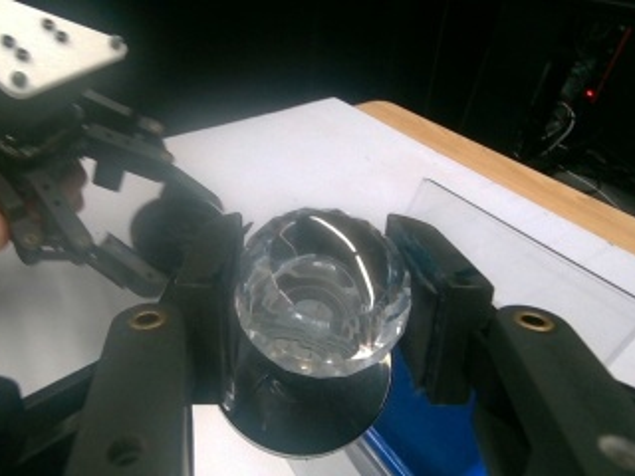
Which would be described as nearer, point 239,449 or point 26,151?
point 26,151

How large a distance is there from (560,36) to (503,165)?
139.8 cm

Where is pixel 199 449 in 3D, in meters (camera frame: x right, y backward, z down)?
(-0.064, -0.227, 0.114)

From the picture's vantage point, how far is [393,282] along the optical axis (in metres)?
0.086

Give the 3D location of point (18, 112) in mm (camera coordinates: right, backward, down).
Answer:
(-140, -190, -59)

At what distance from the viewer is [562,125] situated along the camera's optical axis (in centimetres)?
178.5

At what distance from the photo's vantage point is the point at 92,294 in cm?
30.8

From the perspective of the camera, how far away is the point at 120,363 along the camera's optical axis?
0.059 meters

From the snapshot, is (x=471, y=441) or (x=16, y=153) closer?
(x=16, y=153)

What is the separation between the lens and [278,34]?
1105mm

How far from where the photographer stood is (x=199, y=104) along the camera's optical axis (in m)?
1.045

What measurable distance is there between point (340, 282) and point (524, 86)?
1615 millimetres

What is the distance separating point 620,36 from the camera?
1695 mm

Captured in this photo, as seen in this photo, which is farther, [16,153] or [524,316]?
[16,153]

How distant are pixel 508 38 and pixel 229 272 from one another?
1540 mm

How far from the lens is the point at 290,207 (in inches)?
16.33

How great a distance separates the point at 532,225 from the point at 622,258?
7.2cm
